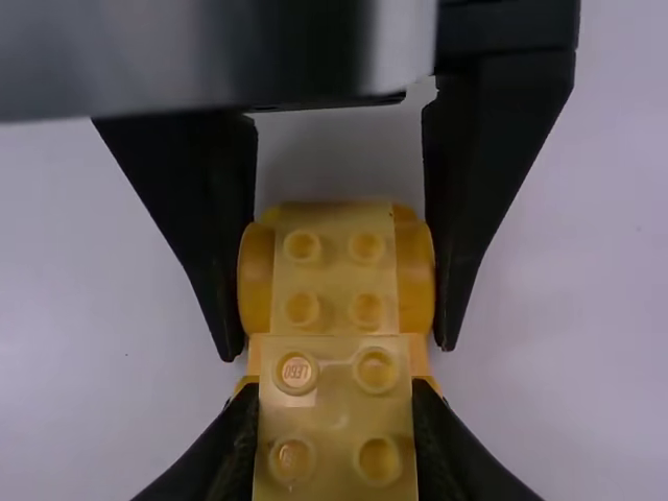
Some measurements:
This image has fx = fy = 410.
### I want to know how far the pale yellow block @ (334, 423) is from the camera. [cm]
8

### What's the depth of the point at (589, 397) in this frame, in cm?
13

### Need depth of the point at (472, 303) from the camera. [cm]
14

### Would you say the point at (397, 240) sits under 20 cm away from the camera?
Yes.

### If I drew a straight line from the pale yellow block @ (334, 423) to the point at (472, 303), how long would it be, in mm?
75

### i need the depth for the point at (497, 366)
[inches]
5

